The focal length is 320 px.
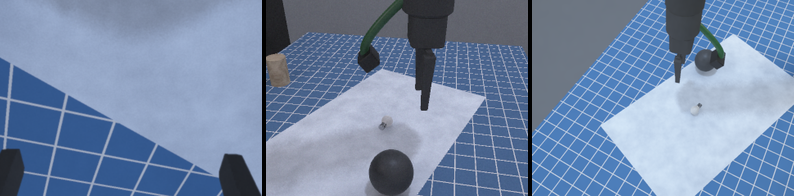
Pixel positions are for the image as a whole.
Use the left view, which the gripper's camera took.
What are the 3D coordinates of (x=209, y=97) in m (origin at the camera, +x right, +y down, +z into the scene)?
(0.049, 0.000, 0.203)

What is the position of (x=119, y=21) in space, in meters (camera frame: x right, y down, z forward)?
(-0.006, -0.041, 0.170)

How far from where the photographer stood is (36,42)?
177 millimetres

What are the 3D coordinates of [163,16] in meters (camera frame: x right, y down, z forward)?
(0.017, -0.043, 0.169)

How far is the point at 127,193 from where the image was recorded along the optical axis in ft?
0.873

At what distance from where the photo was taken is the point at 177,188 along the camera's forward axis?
0.863ft

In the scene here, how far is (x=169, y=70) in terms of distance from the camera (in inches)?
7.48

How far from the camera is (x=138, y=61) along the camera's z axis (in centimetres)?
18.6

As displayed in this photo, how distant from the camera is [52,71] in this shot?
189 millimetres

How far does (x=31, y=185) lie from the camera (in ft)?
0.843

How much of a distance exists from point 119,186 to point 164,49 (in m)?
0.129

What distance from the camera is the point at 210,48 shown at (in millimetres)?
182

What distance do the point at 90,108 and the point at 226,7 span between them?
10.2 cm

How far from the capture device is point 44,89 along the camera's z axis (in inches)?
7.82
